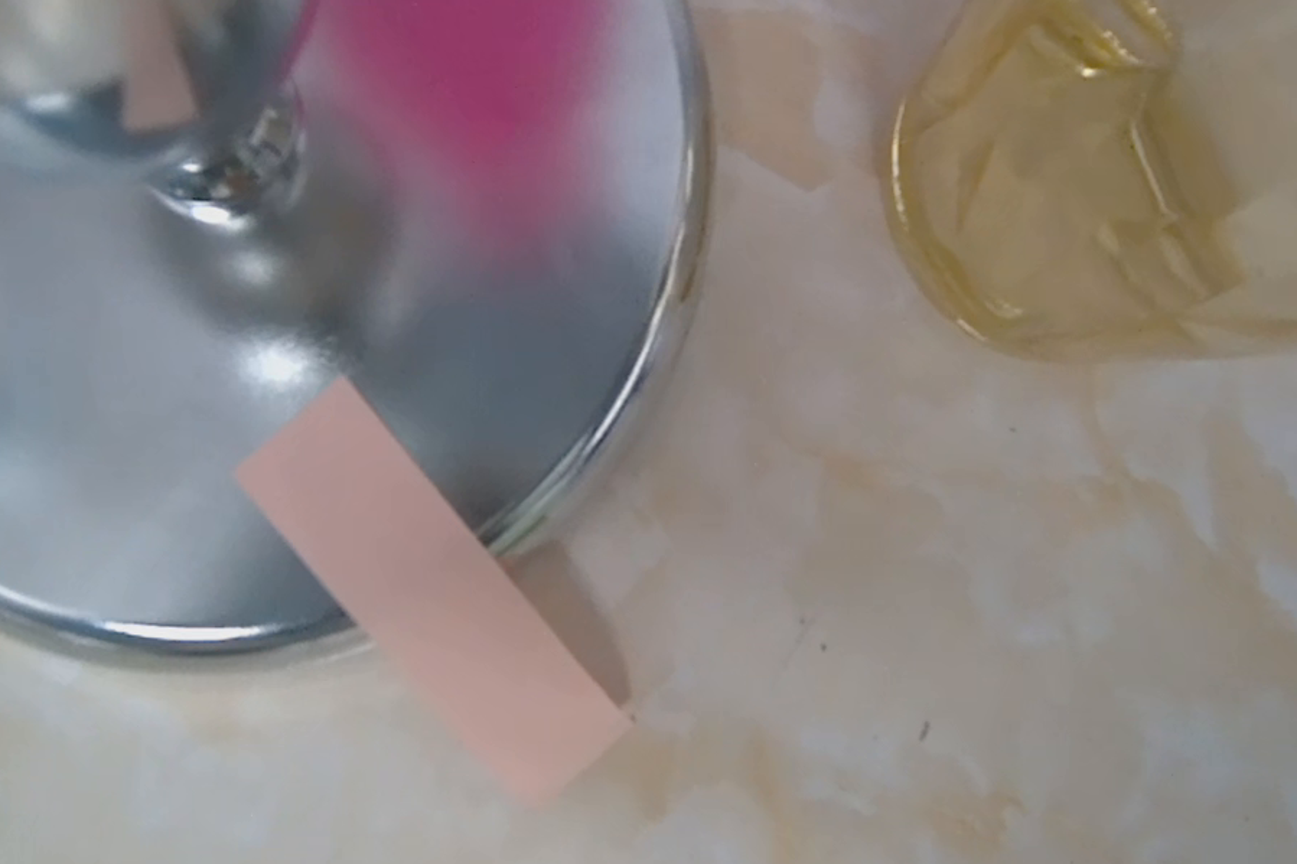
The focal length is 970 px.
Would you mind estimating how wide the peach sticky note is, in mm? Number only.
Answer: 19
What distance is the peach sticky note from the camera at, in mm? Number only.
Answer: 140
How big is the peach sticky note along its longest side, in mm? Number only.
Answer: 65
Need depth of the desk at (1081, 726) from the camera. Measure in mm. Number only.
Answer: 161
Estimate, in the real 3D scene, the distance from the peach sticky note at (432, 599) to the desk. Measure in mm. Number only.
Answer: 110
